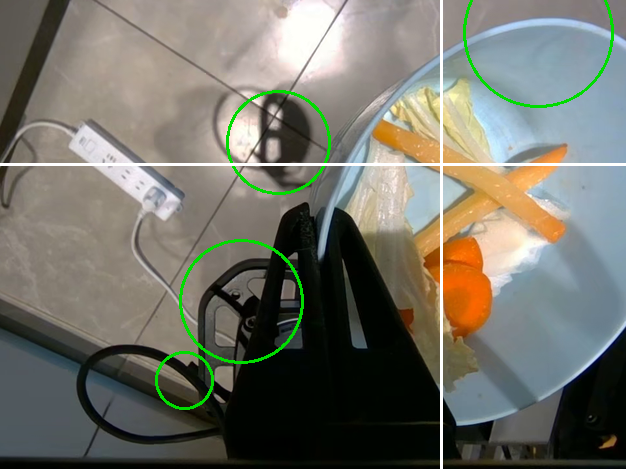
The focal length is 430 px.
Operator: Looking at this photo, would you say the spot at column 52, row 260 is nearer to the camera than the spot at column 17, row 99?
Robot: No
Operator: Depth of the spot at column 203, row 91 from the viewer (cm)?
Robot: 71.7
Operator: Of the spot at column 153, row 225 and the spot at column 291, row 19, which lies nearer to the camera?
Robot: spot at column 291, row 19
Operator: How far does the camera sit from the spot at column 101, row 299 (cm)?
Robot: 85.4
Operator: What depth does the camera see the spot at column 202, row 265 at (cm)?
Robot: 84.1
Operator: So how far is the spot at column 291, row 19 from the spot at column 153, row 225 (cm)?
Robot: 44.1
